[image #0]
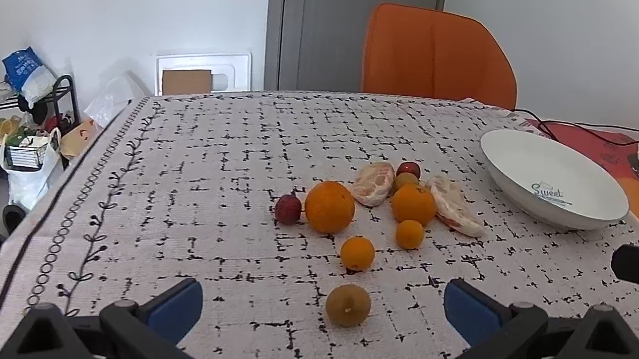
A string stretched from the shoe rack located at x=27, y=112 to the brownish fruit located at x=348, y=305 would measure one hundred ninety-three centimetres.
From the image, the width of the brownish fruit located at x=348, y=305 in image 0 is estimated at three centimetres.
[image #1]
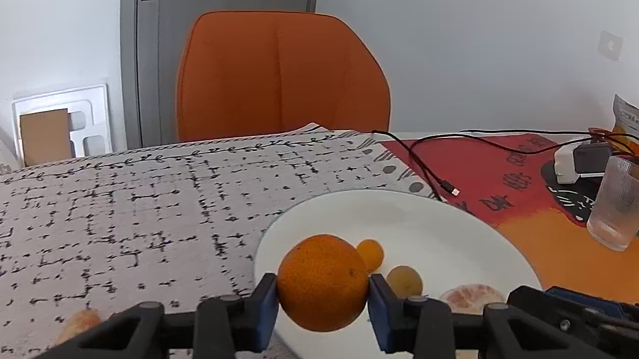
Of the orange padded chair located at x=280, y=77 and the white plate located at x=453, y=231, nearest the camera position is the white plate.
